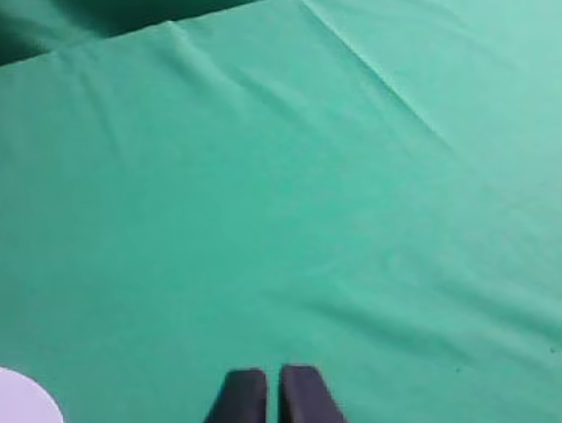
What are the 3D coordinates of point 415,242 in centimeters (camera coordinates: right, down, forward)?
(8.5, 2.0, 47.0)

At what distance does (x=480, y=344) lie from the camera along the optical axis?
0.41 metres

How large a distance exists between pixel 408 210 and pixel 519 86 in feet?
0.58

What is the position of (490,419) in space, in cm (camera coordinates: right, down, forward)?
(10.5, 10.4, 37.3)

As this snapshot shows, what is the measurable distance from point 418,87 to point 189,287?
27.0 centimetres

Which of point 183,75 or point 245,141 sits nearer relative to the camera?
point 245,141

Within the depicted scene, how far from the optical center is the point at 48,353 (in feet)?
1.37

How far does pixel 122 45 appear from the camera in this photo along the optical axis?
2.253 ft

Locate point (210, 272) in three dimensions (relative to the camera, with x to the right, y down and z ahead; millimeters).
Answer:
(-44, 38, 461)

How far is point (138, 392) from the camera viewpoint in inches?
15.58

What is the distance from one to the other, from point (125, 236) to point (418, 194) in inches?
7.90

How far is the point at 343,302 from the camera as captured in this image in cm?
43.6

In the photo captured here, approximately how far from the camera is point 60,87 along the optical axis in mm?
636

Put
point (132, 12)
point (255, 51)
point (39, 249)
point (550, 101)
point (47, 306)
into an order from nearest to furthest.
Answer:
1. point (47, 306)
2. point (39, 249)
3. point (550, 101)
4. point (255, 51)
5. point (132, 12)

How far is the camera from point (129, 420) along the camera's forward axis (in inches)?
15.05

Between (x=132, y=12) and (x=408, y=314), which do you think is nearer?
(x=408, y=314)

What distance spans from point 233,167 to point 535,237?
21.4cm

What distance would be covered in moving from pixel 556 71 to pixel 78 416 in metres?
0.46

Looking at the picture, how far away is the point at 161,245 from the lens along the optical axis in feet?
1.58

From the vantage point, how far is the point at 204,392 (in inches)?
15.49

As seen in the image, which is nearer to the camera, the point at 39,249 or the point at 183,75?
the point at 39,249

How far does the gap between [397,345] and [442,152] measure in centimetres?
18.3

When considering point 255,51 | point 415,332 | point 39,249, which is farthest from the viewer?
point 255,51
